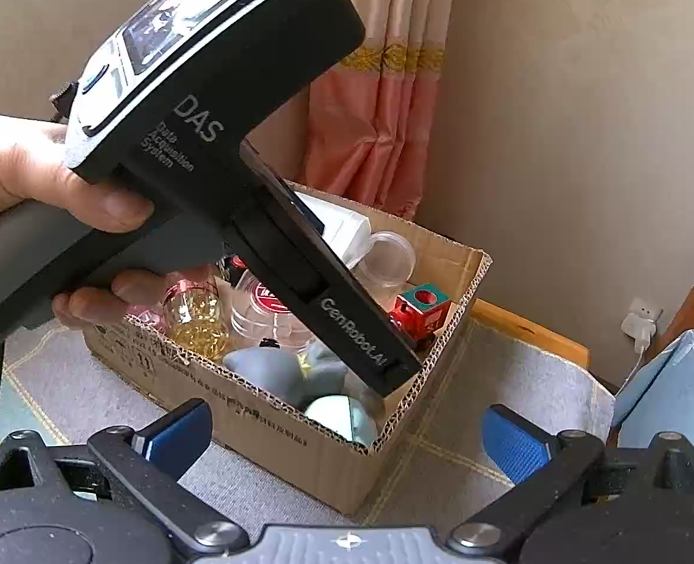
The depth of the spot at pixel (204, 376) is 23.6 centimetres.
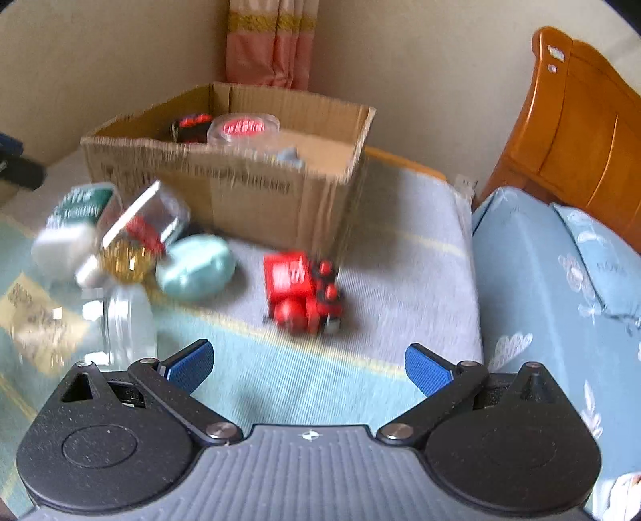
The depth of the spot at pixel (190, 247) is 20.5 centimetres.
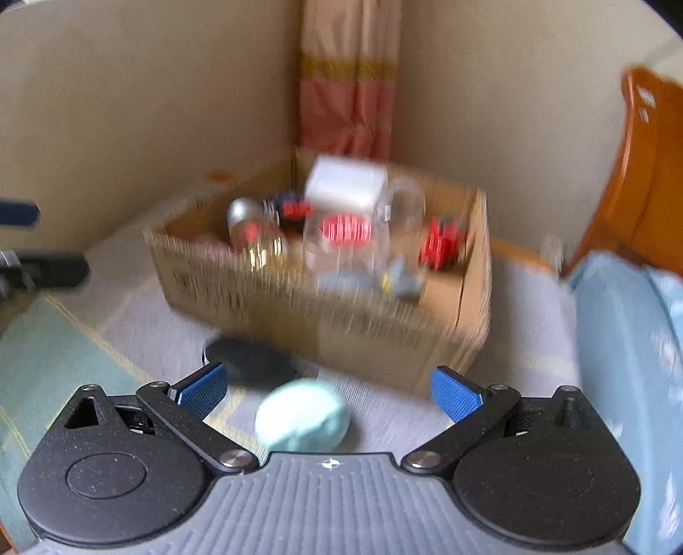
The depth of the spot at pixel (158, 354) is 23.2 centimetres.
